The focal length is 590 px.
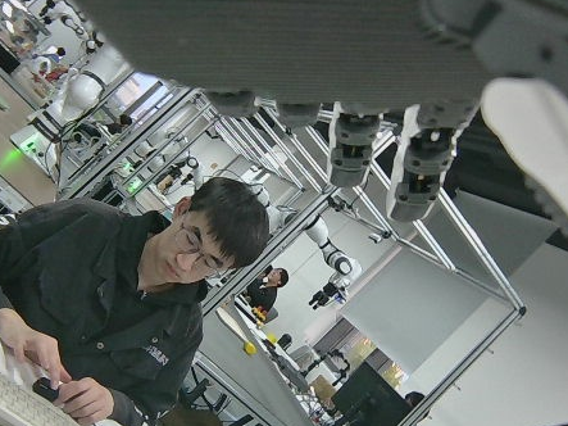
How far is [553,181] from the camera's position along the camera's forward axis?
89 millimetres

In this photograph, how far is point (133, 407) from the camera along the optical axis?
119.8 centimetres

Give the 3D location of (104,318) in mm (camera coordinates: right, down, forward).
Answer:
(-375, 222, 1240)

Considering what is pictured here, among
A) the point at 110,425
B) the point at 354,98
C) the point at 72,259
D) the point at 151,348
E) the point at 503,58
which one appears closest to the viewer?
the point at 503,58

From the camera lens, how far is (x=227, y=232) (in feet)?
3.81

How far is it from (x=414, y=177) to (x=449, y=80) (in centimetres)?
11.6

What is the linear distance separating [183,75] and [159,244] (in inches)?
45.57

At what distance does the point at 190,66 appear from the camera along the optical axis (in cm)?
10.1

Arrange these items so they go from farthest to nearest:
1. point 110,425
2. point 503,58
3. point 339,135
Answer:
point 110,425 > point 339,135 > point 503,58

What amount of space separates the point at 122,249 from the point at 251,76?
121.3 centimetres

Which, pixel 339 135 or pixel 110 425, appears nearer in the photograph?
pixel 339 135

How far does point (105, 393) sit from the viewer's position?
107.4 cm

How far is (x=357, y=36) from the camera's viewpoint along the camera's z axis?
90mm

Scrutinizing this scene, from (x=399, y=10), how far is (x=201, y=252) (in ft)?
3.66

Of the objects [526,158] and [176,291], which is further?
[176,291]

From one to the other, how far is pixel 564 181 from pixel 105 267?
123.2cm

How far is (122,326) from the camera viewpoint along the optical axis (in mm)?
1269

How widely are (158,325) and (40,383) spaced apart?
0.35 m

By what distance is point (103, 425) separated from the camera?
110.8 centimetres

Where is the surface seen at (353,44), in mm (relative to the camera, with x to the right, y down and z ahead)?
(11, -26, 92)

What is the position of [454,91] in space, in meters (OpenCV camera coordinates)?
(0.029, -0.021, 0.103)

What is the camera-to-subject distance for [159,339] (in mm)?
1315

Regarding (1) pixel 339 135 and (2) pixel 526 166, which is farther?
(1) pixel 339 135
